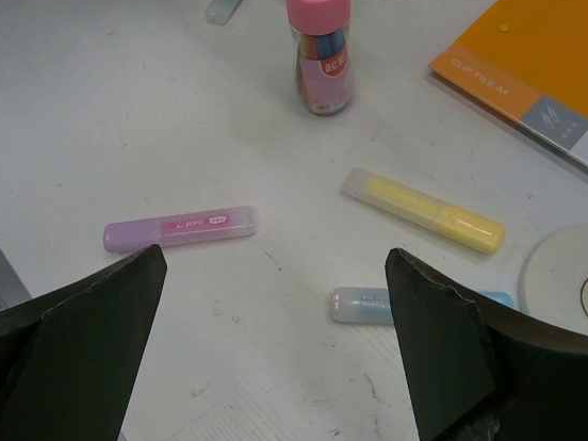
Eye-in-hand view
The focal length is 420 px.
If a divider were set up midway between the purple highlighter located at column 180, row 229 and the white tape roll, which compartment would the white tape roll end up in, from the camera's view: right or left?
right

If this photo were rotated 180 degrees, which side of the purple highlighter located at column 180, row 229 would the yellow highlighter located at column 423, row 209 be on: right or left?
left

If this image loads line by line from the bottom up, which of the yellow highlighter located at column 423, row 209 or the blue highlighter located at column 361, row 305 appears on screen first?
the blue highlighter

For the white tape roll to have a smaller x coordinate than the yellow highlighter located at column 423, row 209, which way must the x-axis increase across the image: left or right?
left

